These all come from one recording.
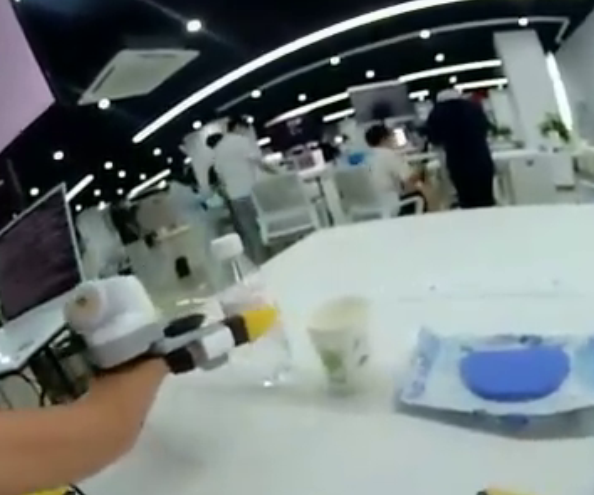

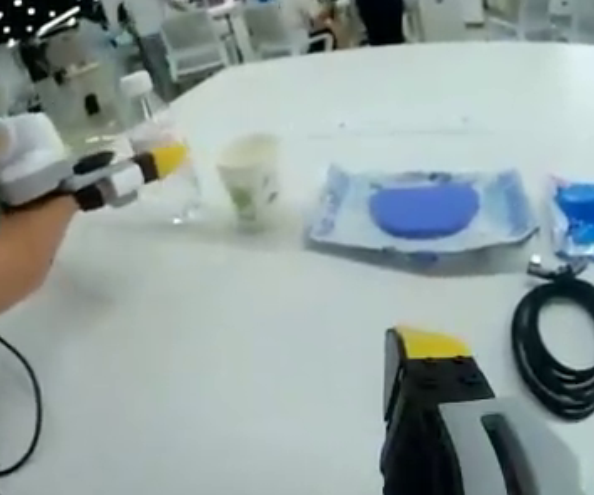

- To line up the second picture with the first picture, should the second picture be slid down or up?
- Down
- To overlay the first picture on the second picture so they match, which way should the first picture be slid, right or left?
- Left
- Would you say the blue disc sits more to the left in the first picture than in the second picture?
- No
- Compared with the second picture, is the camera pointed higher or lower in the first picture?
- Higher
